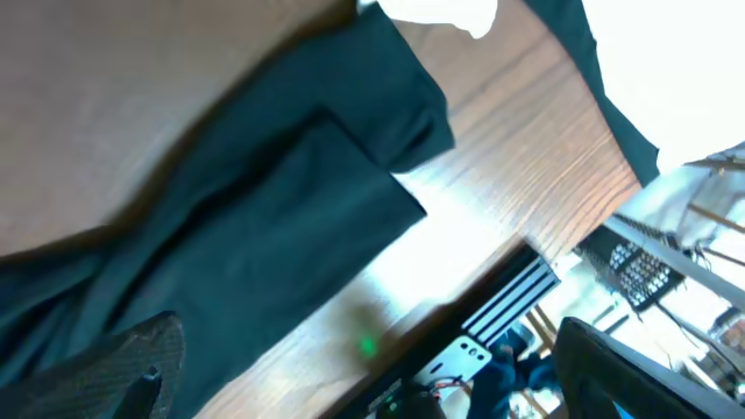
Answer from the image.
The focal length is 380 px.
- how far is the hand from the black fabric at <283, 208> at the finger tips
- Looks like 6 inches.
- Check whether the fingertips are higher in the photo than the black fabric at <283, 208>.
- No.
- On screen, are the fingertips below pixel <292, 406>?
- No.
